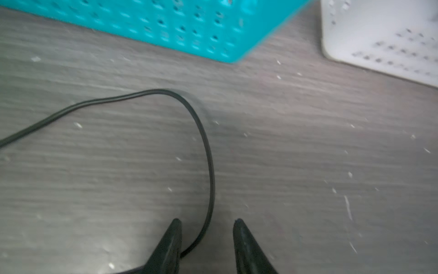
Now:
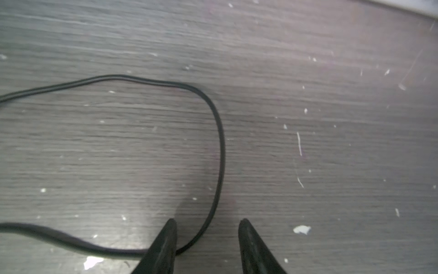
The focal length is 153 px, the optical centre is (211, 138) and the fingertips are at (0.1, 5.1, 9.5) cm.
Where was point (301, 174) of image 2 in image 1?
[353, 238]
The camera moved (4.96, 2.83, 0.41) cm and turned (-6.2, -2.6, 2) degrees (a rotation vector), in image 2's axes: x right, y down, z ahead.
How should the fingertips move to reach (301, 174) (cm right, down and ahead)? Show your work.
Same point in image 1: (353, 238)
Lens distortion: small
Without the rotation = (353, 238) rotated by (6.2, 2.6, -2) degrees = (360, 215)
Disparity in x = 360 − 301 = 59 px
Pixels from centre = 360 − 211 = 149 px
Depth = (focal length × move right − pixels from centre × move ahead) / disparity = (153 × 4.96 − 149 × 0.41) / 59 = (758.88 − 61.09) / 59 = 697.79 / 59 = 11.8 cm
Right of the camera ≈ 7.0 cm
Down from the camera ≈ 2.6 cm
From the fingertips = (right, down, depth) − fingertips = (7.0, 2.6, 11.8) − (0.1, 5.1, 9.5) = (6.9, -2.5, 2.3) cm
Between the fingers? no
